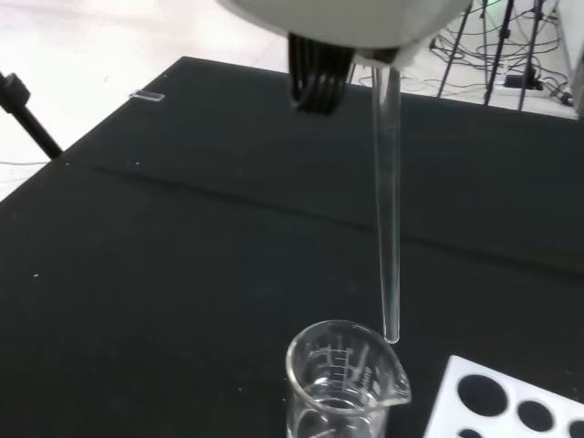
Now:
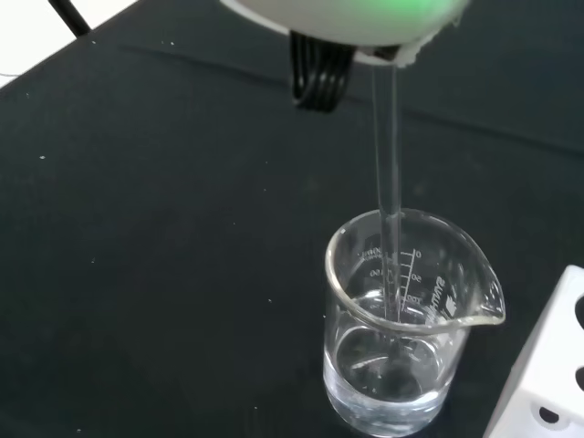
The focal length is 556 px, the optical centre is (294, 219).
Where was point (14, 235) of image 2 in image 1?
[19, 347]
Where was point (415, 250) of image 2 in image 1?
[348, 348]
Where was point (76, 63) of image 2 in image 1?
[53, 184]
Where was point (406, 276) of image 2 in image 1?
[344, 367]
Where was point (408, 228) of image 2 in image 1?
[343, 333]
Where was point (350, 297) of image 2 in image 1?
[303, 385]
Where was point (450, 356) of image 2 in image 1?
[378, 426]
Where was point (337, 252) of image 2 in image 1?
[294, 356]
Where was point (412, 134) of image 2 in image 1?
[342, 240]
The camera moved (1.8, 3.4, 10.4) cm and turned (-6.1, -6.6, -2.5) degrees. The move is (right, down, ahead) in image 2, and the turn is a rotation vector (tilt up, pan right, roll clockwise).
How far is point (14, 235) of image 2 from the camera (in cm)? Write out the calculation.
Same point in image 1: (19, 347)
Lens distortion: small
With the camera's turn undone = (19, 347) rotated by (6.1, 6.6, 2.5) degrees = (95, 271)
Disparity in x = 95 - 14 = 81 px
Pixels from centre = 95 - 294 = -199 px
Depth = (focal length * move right - pixels from centre * move ahead) / disparity = (556 * 1.8 - (-199) * 10.4) / 81 = (1000.8 - (-2069.6)) / 81 = 3070.4 / 81 = 37.9 cm
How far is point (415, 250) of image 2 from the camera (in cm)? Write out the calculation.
Same point in image 1: (348, 348)
Lens distortion: small
With the camera's turn undone = (348, 348) rotated by (6.1, 6.6, 2.5) degrees = (408, 292)
Disparity in y = 292 - 250 = 42 px
Pixels from centre = 292 - 219 = 73 px
Depth = (focal length * move down - pixels from centre * move ahead) / disparity = (556 * 3.4 - 73 * 10.4) / 42 = (1890.4 - 759.2) / 42 = 1131.2 / 42 = 26.9 cm
